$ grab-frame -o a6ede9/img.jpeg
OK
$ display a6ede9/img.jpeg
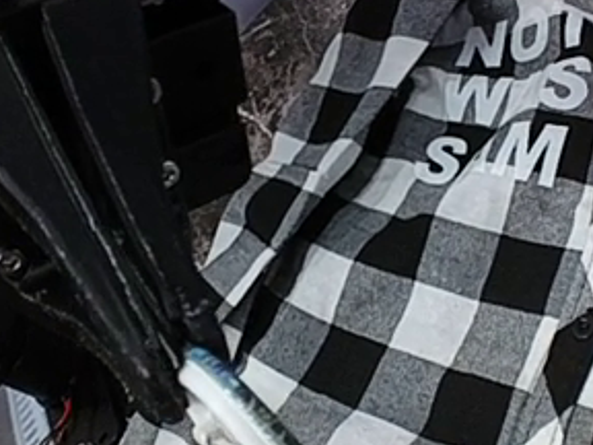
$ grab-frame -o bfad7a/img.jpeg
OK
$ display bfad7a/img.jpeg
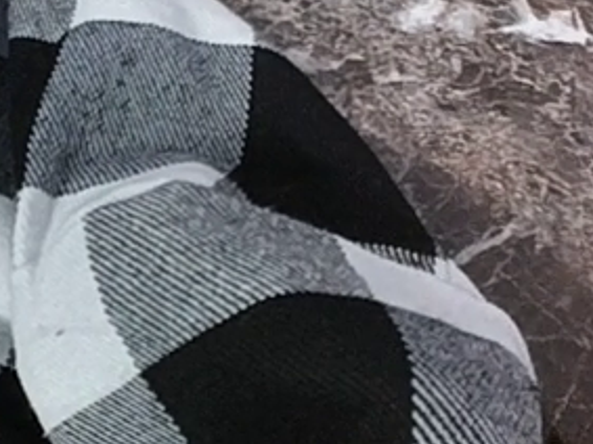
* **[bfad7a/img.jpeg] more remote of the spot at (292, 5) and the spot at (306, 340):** the spot at (292, 5)
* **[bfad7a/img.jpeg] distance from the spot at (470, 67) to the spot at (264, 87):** 4.6 cm
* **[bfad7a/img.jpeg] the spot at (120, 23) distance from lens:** 13.7 cm
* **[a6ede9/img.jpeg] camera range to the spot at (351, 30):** 45.6 cm
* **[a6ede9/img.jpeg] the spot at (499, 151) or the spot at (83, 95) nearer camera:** the spot at (83, 95)
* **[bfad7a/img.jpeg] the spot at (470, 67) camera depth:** 14.7 cm
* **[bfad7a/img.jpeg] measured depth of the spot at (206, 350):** 9.9 cm
